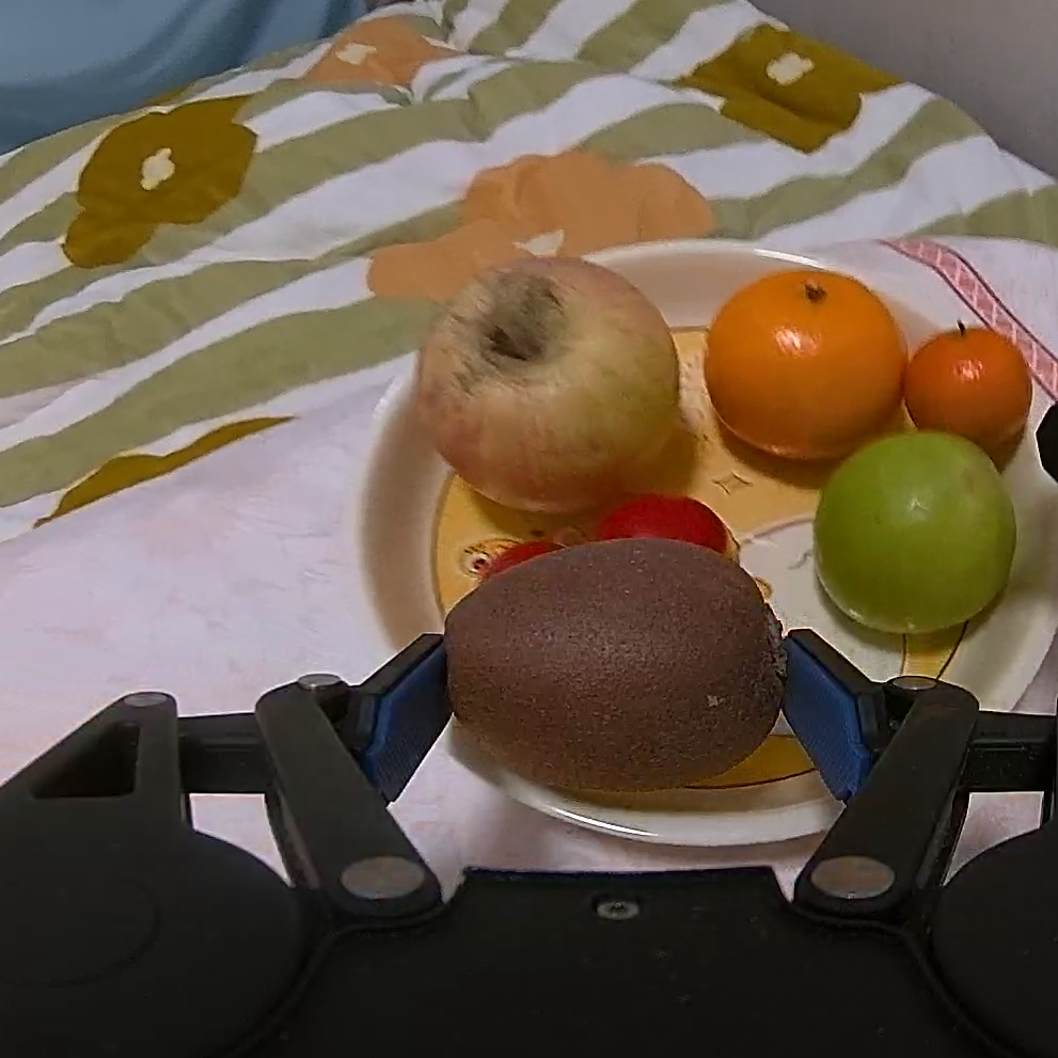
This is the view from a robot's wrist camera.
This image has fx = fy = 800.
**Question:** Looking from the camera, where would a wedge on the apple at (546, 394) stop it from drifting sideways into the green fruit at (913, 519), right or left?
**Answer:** right

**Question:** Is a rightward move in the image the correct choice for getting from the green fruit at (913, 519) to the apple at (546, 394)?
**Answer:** no

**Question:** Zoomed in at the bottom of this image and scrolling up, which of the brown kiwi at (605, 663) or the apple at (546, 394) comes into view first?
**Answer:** the brown kiwi

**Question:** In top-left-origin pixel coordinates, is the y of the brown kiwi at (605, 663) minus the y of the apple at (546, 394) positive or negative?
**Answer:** positive

